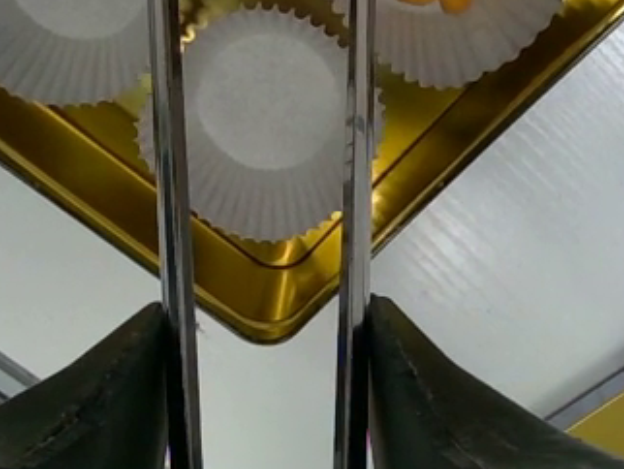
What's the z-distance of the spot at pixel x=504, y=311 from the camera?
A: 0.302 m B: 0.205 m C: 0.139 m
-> A: 0.302 m
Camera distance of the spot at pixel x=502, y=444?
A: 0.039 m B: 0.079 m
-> B: 0.079 m
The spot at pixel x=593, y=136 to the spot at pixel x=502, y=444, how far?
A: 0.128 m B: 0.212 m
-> B: 0.212 m
